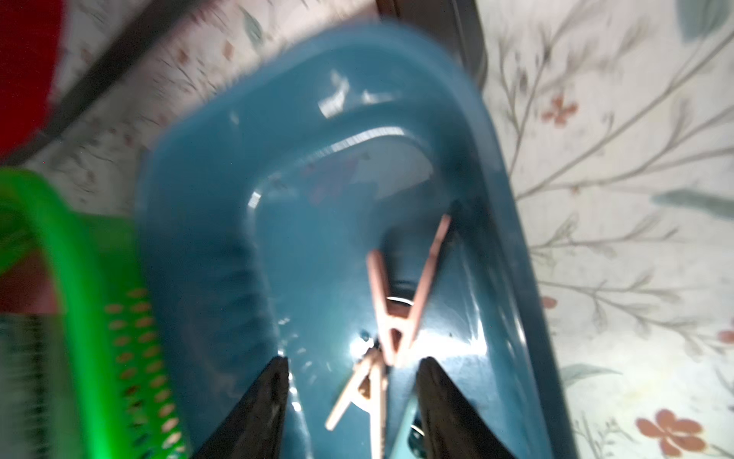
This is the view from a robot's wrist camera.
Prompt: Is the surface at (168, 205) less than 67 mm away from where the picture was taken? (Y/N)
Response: N

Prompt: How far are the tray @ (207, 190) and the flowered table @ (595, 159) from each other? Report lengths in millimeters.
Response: 191

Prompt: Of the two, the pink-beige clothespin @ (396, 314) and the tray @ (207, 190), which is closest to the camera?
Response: pink-beige clothespin

